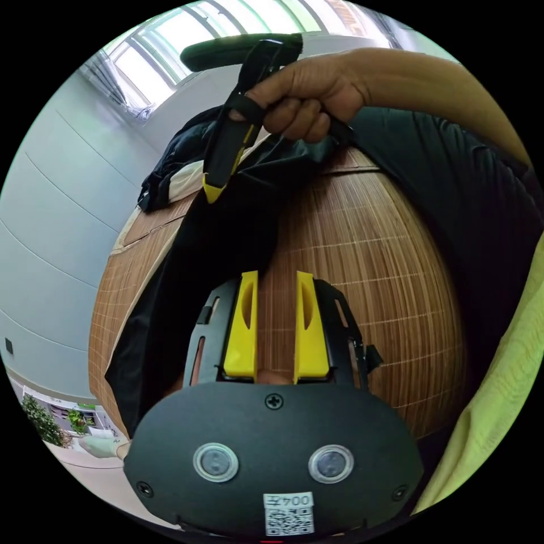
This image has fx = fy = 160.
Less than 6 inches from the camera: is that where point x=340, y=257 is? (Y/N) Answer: N
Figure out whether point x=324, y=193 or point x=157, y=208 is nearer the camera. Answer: point x=324, y=193
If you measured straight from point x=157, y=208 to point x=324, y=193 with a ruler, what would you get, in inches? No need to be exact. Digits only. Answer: 34
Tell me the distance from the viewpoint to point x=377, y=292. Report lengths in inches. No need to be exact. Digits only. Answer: 9
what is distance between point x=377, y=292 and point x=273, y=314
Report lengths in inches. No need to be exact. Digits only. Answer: 7
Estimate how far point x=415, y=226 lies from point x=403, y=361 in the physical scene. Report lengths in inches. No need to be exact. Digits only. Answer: 10
